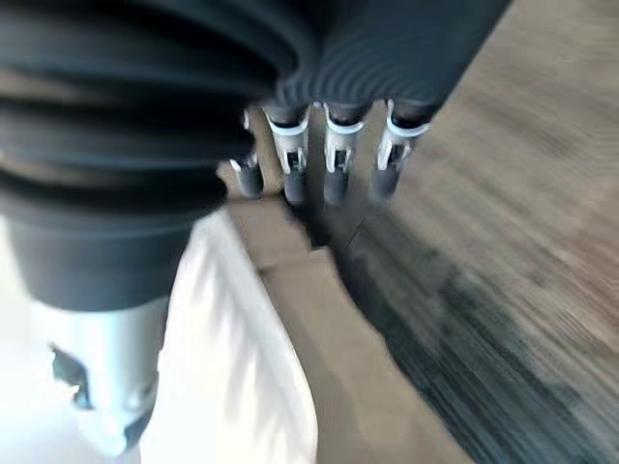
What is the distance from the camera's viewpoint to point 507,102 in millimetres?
601

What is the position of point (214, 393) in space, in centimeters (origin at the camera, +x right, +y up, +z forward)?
(-10.5, -19.1, 39.8)

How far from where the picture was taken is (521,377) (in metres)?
0.614

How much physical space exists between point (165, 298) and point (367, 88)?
7.2cm

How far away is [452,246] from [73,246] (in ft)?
2.526

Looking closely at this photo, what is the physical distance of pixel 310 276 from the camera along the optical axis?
1.914 feet

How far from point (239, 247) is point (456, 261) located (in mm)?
498

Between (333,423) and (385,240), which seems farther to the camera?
(385,240)

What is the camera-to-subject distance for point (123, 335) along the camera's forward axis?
3.02 inches

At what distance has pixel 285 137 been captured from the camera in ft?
0.434

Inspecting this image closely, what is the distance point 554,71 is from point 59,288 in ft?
2.509

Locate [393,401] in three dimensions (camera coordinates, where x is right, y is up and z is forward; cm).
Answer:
(15.3, -24.1, 47.9)

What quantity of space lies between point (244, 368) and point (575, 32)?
0.765 metres

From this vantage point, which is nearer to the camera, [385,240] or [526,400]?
[526,400]

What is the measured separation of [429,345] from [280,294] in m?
0.473

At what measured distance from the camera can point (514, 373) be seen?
625 millimetres

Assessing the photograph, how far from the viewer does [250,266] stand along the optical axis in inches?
21.29

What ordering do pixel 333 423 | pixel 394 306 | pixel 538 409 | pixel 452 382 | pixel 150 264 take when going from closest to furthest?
pixel 150 264 → pixel 333 423 → pixel 538 409 → pixel 452 382 → pixel 394 306

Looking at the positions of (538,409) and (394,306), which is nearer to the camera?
(538,409)

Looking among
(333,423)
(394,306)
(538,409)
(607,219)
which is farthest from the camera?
(394,306)

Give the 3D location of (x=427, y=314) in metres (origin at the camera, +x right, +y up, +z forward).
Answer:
(0.337, -0.170, 0.775)

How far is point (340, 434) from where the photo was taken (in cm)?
41.8

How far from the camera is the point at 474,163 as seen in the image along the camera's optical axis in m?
0.661
